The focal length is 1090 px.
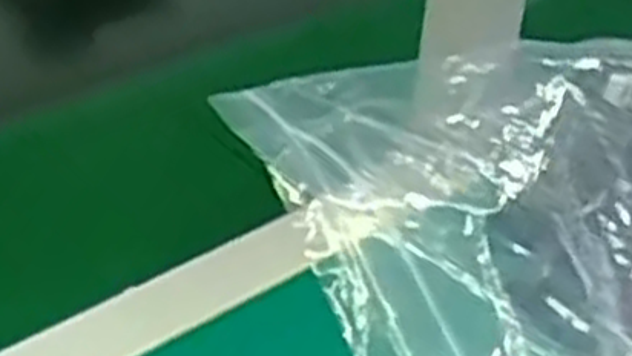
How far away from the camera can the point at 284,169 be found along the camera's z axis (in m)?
0.507

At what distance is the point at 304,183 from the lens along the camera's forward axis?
1.662 ft

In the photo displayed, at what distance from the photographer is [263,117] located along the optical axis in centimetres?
53.0

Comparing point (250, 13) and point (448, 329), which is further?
point (250, 13)

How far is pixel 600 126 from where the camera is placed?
55.7cm

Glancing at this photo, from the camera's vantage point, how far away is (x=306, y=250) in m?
0.495

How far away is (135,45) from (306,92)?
0.859 metres

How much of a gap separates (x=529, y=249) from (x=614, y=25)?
0.567 meters

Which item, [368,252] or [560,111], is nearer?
[368,252]

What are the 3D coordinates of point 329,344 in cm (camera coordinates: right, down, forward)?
(0.6, 7.2, 47.9)

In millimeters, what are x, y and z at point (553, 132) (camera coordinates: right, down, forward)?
(113, -22, 527)

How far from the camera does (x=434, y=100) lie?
1.759 ft

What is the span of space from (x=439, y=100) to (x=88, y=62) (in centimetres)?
95.2

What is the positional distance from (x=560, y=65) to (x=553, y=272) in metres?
0.134

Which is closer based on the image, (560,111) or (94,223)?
(560,111)

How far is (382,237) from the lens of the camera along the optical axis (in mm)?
485

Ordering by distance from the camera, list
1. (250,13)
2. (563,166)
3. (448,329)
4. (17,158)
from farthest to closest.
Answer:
(250,13) → (17,158) → (563,166) → (448,329)

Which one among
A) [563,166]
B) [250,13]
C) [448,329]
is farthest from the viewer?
[250,13]

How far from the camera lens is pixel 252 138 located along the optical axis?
1.710 feet

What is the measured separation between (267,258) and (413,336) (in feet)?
0.253

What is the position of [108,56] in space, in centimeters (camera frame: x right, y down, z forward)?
(-27.1, -15.9, 140.0)

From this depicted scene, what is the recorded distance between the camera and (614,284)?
0.510m

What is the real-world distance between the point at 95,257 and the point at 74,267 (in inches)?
0.77
